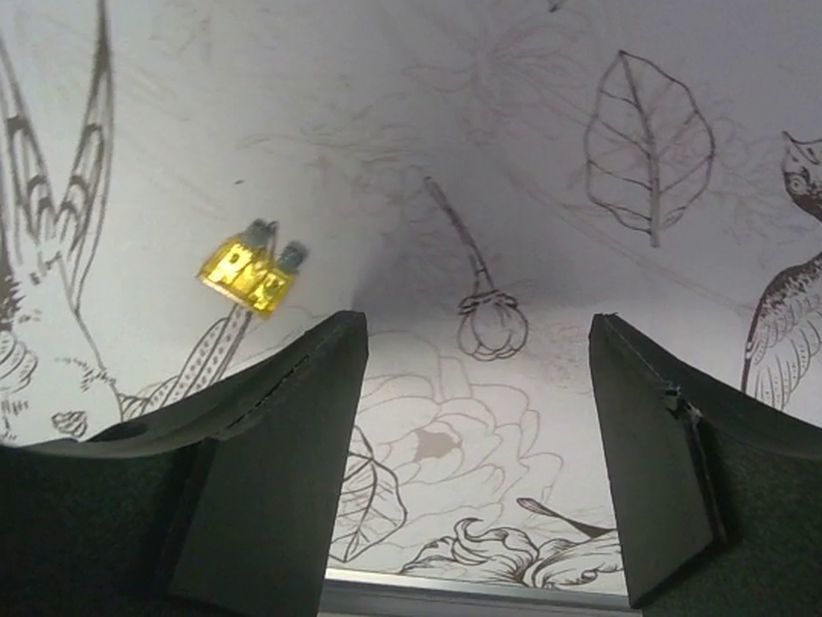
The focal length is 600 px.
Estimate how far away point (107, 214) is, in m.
0.13
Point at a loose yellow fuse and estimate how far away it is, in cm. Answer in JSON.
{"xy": [247, 274], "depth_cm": 14.0}
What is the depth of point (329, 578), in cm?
19.1
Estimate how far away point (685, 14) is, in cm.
13.3
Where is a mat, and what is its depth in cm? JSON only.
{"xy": [478, 450], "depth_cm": 17.7}
